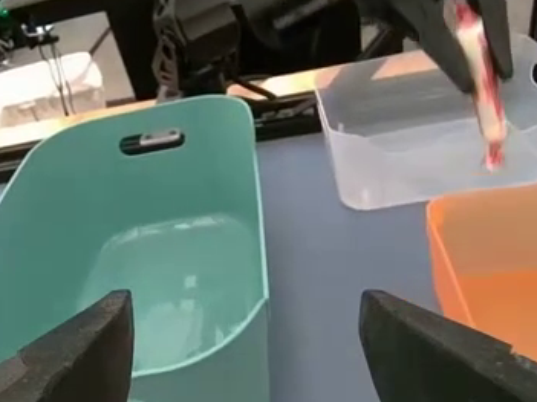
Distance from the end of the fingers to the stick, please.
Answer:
Around 0.203 meters, I'd say.
